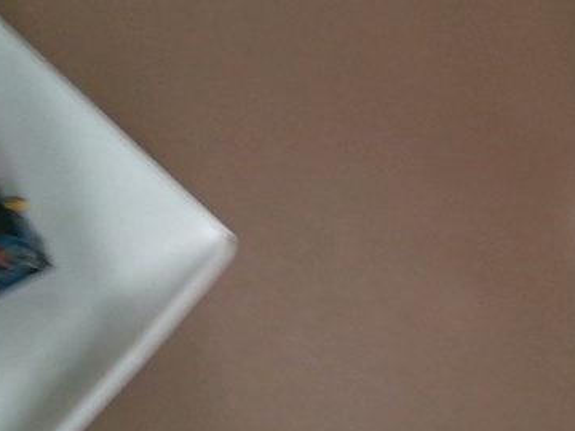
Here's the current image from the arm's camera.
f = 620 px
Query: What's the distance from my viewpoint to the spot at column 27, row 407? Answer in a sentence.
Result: The spot at column 27, row 407 appears at a camera distance of 44.6 centimetres.
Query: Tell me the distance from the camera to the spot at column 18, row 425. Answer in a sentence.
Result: In this image, the depth of the spot at column 18, row 425 is roughly 44.4 centimetres.
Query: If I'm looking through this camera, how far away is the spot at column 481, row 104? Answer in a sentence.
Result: The range from the camera to the spot at column 481, row 104 is 52.7 centimetres.
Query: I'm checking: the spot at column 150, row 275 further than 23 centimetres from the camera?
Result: Yes.
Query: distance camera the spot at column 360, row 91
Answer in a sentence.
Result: The spot at column 360, row 91 appears at a camera distance of 51.1 centimetres.
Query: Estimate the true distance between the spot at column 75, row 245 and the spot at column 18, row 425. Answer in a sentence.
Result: The straight-line distance between the spot at column 75, row 245 and the spot at column 18, row 425 is 13.2 centimetres.
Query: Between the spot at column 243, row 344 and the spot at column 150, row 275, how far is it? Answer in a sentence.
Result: The segment joining the spot at column 150, row 275 and the spot at column 243, row 344 has a length of 9.5 centimetres.
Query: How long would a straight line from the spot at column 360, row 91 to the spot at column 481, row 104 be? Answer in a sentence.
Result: The vector from the spot at column 360, row 91 to the spot at column 481, row 104 has a length of 10.9 centimetres.
